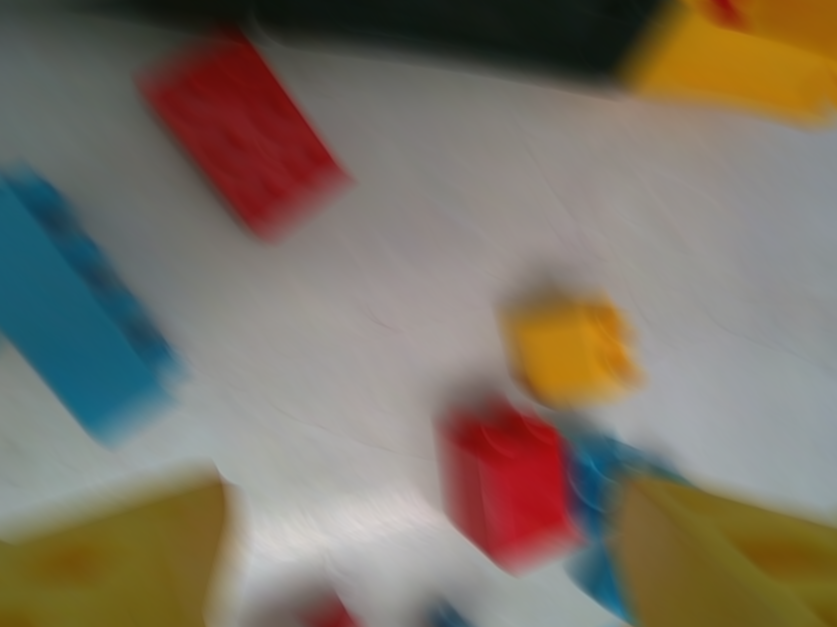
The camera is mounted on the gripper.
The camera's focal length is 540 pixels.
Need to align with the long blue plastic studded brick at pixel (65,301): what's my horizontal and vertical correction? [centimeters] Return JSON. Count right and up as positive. {"right_cm": -8.0, "up_cm": 1.8}
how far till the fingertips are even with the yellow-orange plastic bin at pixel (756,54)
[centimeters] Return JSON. {"value_cm": 14.9}
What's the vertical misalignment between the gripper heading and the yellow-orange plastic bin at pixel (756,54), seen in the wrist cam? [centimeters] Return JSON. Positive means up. {"up_cm": 6.6}
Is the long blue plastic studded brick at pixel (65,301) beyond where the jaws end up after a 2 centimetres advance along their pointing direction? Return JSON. {"value": true}
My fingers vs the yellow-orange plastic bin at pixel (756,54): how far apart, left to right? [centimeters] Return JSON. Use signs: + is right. {"right_cm": 12.5}
